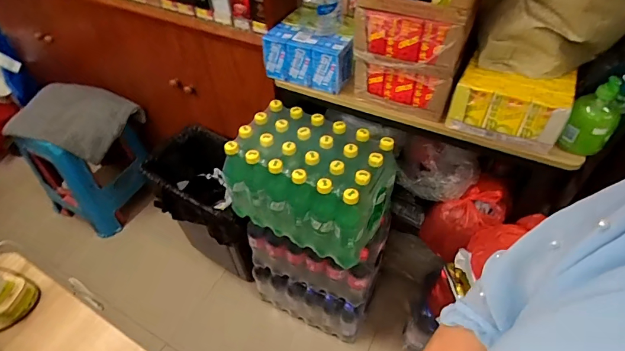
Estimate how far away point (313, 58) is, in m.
0.874
